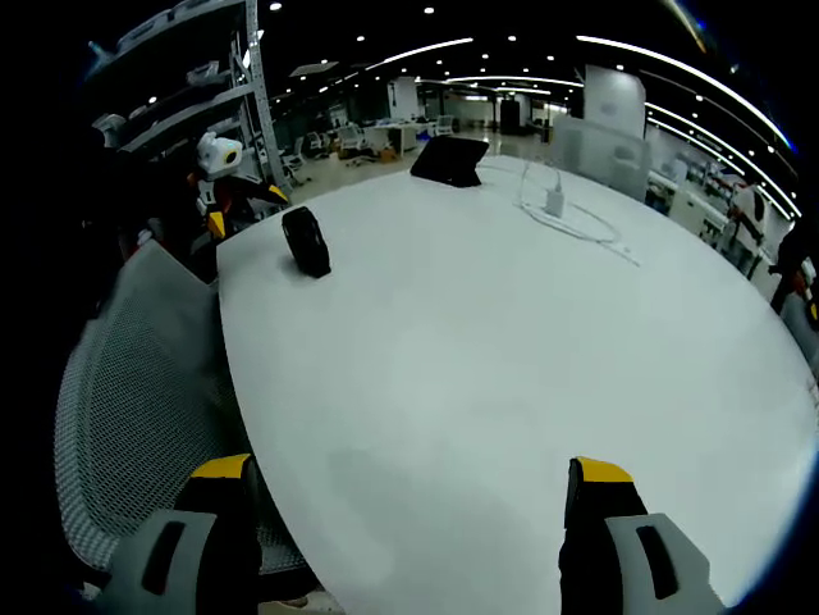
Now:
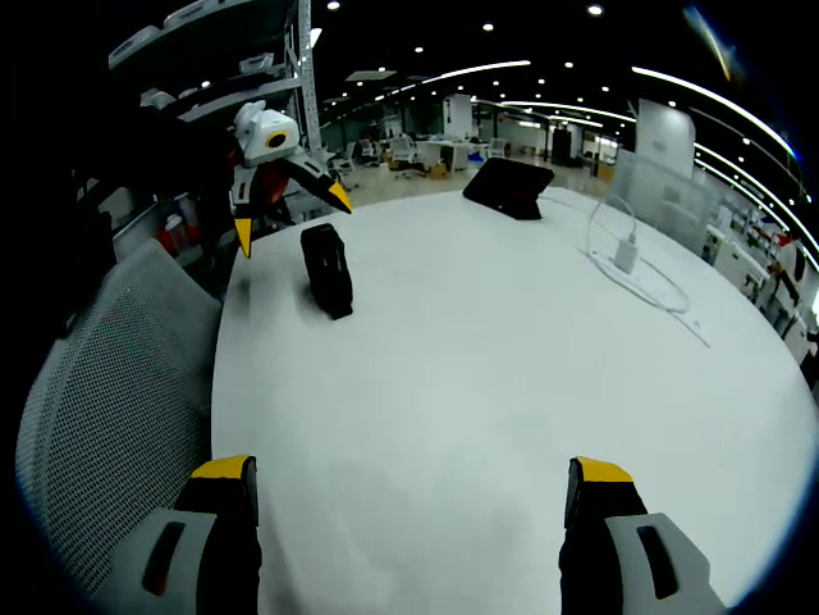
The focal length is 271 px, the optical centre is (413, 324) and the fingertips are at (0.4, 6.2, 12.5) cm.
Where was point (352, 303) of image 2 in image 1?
[330, 272]
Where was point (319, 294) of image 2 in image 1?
[302, 262]
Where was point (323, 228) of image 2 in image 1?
[300, 210]
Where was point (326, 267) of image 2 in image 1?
[307, 238]
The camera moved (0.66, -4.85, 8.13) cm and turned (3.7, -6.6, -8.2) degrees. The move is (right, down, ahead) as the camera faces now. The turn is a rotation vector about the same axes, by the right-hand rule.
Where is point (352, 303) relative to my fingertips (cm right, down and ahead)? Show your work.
In image 1: (330, 272)
Lens distortion: too large to triangulate
Depth by eye ≈ 30.0 cm
Right of the camera = (x - centre x) × depth / focal length = (352 - 413) × 30.0 / 271 = -6.8 cm
Down from the camera = (y - centre y) × depth / focal length = (303 - 324) × 30.0 / 271 = -2.3 cm
From the fingertips = (right, down, depth) - fingertips = (-6.8, -2.3, 30.0) - (0.4, 6.2, 12.5) = (-7.2, -8.5, 17.5) cm
Between the fingers? no
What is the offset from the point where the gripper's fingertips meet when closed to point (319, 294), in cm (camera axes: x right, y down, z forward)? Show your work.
In image 1: (302, 262)
Lens distortion: too large to triangulate
Depth by eye ≈ 30.5 cm
Right of the camera ≈ -11.1 cm
Down from the camera ≈ -3.6 cm
From the fingertips = (right, down, depth) - fingertips = (-11.1, -3.6, 30.5) - (0.4, 6.2, 12.5) = (-11.5, -9.8, 18.0) cm
Between the fingers? no
